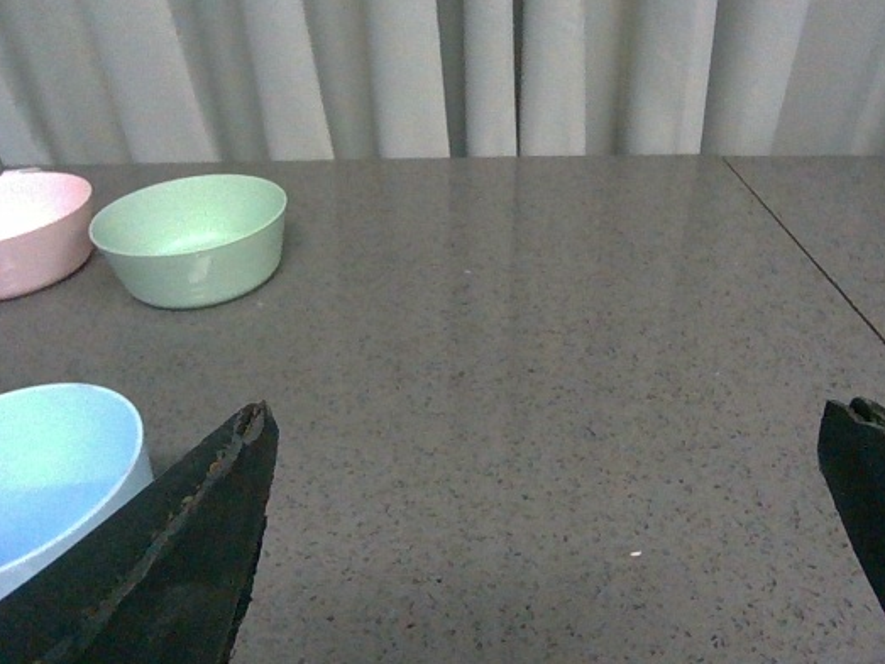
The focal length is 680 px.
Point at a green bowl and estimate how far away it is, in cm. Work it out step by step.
Location: (220, 248)
Edges: (106, 257), (282, 227)
Size in pixels = sqrt((282 - 106)^2 + (257 - 227)^2) = 179 px
True size ≈ 10.0 cm
Distance from the camera = focal length * true size / size in pixels = 680 * 10.0 / 179 = 38.0 cm
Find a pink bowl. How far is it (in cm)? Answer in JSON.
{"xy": [12, 207], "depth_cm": 47.4}
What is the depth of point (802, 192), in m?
0.558
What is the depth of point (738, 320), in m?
0.394
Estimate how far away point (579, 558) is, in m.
0.255
